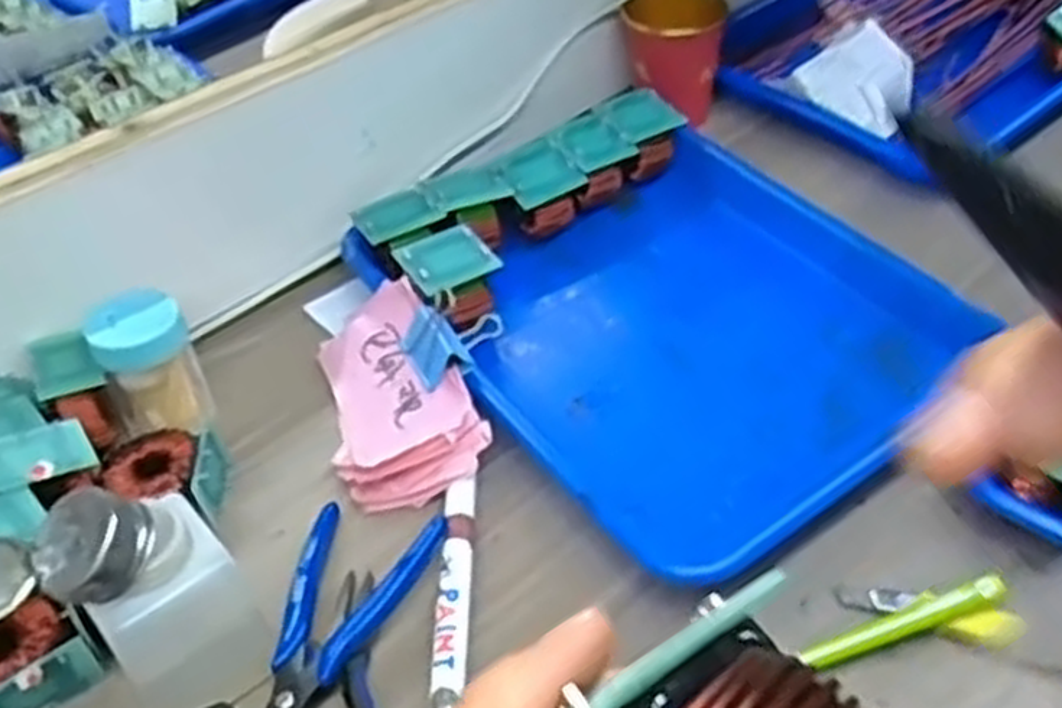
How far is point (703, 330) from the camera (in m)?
0.57
